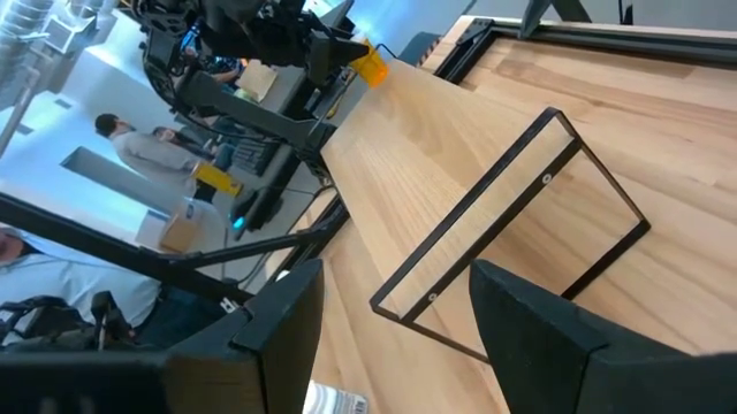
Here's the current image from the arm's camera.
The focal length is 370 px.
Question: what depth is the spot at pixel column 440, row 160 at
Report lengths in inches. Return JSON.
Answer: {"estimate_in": 14.9}

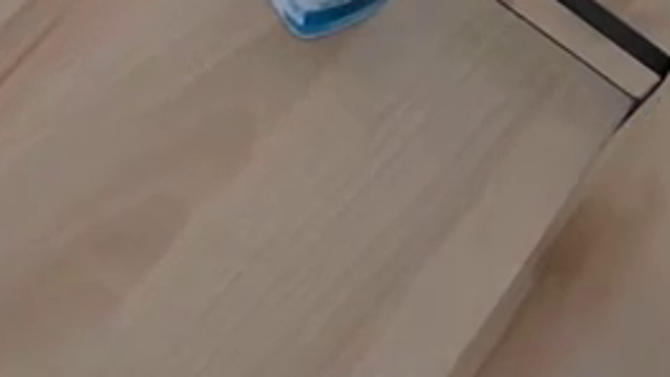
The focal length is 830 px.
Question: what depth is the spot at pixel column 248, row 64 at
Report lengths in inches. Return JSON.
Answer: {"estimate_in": 14.0}

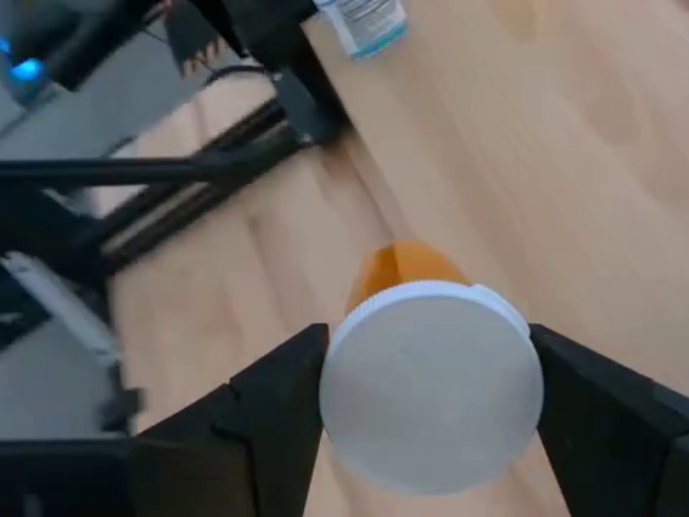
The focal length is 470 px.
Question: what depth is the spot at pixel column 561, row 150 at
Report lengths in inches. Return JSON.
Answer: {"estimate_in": 9.8}

